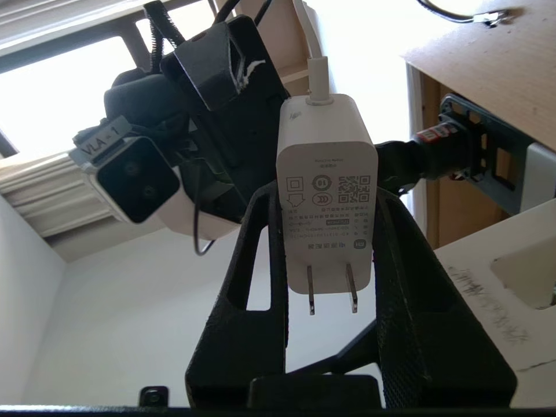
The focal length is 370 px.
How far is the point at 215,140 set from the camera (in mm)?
221

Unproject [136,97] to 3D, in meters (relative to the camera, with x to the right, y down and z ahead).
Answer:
(-0.087, -0.069, 0.236)

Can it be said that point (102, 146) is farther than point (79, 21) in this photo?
No

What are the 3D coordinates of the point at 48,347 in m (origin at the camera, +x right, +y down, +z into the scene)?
(-1.342, 0.812, 2.233)

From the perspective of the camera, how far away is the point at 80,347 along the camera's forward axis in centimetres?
218.0

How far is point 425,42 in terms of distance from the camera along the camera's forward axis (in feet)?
1.632

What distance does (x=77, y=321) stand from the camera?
2333 millimetres

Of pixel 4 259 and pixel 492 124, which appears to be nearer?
pixel 492 124

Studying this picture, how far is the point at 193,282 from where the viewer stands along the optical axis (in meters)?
2.362

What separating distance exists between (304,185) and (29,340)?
256.9cm

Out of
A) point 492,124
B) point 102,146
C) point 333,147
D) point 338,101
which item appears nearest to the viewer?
point 333,147

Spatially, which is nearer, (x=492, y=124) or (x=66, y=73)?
(x=492, y=124)

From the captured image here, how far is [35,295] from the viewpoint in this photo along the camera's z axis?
2.307 m

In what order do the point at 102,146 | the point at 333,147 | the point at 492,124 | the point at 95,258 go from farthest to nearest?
the point at 95,258 > the point at 492,124 > the point at 102,146 > the point at 333,147

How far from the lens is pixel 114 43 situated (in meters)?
2.152

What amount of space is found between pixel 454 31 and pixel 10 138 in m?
2.655

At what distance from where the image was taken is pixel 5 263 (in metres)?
2.168

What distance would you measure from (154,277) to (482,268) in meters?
2.394

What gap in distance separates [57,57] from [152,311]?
1.547 m

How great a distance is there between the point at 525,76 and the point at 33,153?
2676mm

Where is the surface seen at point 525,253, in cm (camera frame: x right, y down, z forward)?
(22.6, 4.2, 32.9)

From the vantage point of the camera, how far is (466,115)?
55.6cm

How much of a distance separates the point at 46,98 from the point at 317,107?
2604 mm
